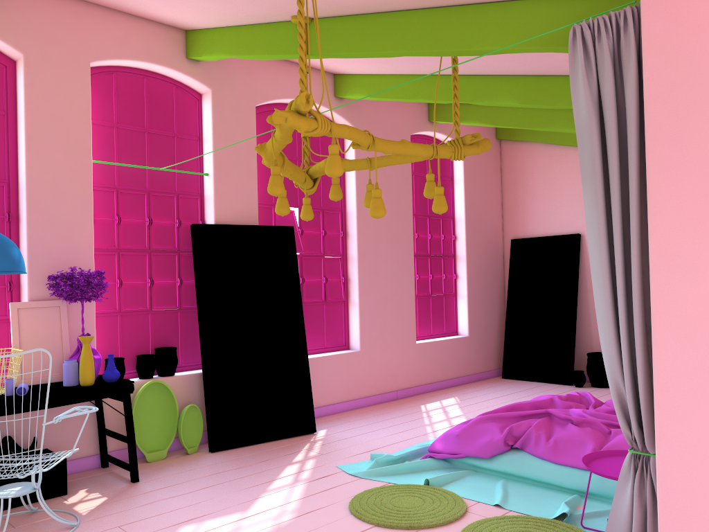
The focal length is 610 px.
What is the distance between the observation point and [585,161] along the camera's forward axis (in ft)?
9.77

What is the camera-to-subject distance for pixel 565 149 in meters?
9.30

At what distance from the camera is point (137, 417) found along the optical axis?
221 inches

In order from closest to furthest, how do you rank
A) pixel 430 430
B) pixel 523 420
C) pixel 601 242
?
pixel 601 242 < pixel 523 420 < pixel 430 430

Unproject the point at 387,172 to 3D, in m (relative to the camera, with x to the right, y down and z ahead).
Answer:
(0.44, -1.34, 8.16)

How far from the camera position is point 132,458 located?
4936 millimetres

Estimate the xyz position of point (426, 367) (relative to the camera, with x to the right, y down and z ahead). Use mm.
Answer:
(1004, 1321, 8599)

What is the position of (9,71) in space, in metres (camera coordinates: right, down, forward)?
(-2.92, -1.71, 5.19)

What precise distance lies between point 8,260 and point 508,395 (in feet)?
20.3

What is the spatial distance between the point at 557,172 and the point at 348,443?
565 cm

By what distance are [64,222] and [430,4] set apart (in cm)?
352

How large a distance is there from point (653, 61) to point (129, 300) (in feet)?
16.0

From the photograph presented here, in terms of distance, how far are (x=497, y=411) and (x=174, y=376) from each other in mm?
3056

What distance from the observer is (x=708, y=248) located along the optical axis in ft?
8.15

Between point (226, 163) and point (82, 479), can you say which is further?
point (226, 163)

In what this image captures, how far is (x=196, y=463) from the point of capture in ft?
17.9

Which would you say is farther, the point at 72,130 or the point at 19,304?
the point at 72,130

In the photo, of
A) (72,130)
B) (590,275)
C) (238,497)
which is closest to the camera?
(238,497)

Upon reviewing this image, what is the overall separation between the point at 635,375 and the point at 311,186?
9.04 ft

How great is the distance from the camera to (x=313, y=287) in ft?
24.6

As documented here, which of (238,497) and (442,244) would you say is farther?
(442,244)

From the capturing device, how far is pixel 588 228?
3005 mm

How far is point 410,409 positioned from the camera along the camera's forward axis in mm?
7511
